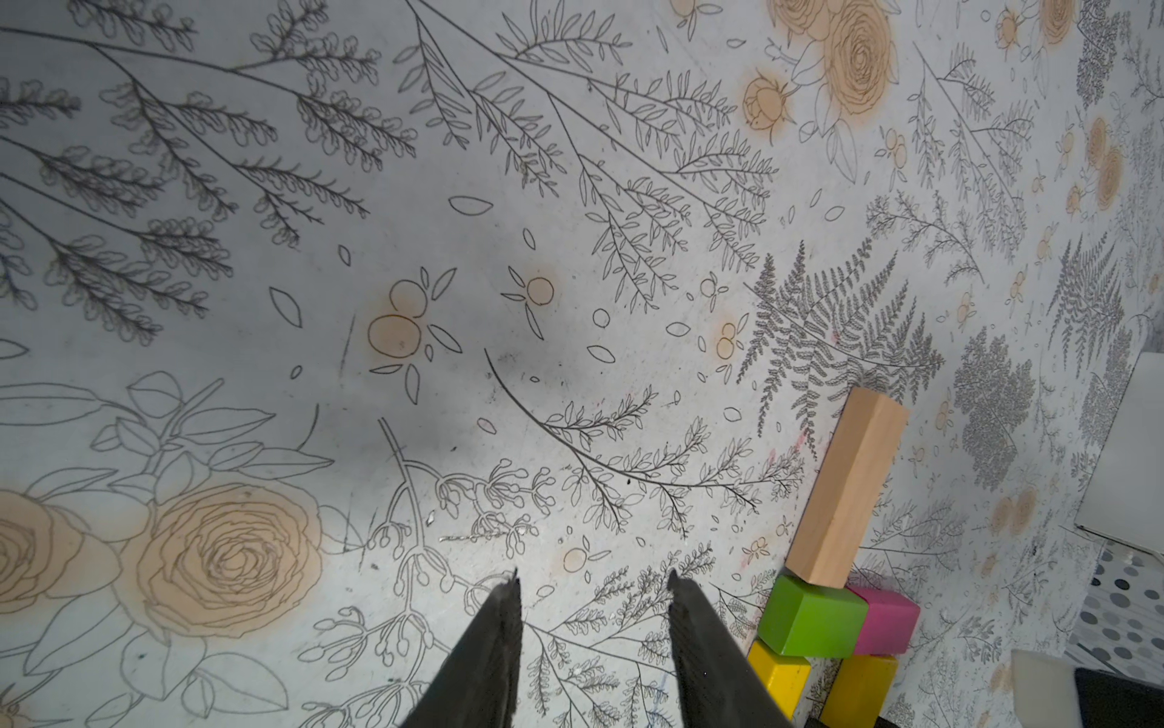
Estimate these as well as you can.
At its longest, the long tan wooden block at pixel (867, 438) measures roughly 3 in.
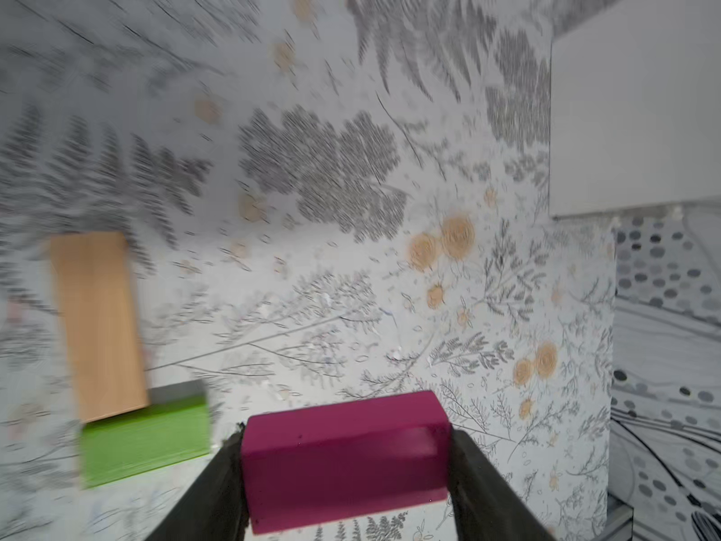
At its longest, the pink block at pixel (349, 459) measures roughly 2 in.
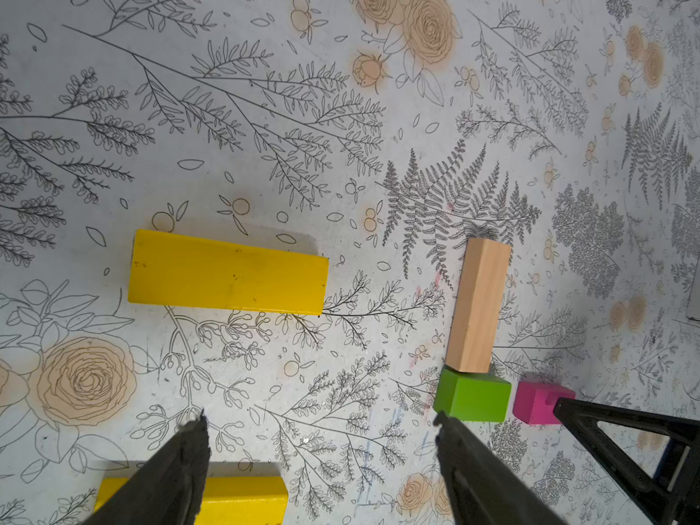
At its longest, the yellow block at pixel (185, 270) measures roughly 3 in.
